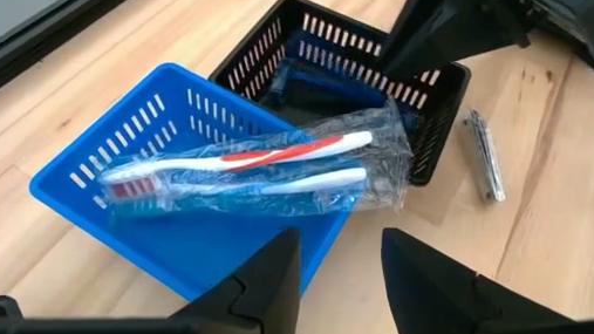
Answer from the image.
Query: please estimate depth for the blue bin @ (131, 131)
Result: The camera is 0.244 m from the blue bin @ (131, 131).
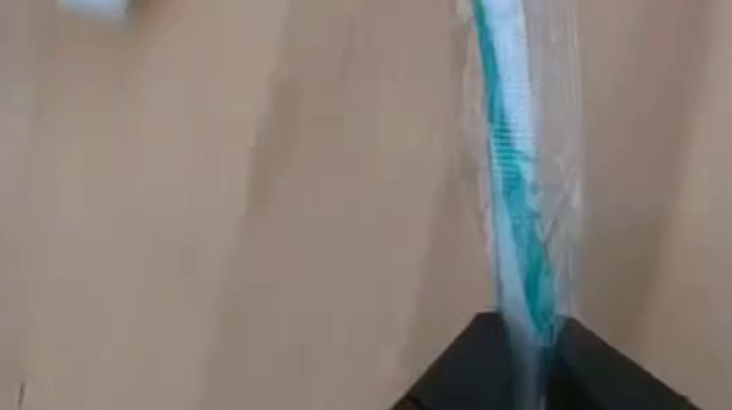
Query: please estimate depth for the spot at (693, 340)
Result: The camera is 0.122 m from the spot at (693, 340).
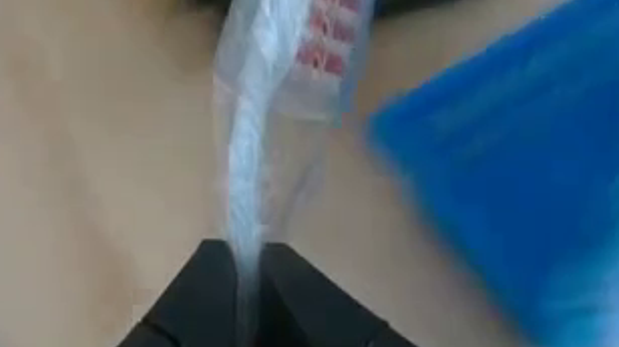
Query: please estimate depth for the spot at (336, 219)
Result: The camera is 0.274 m from the spot at (336, 219).
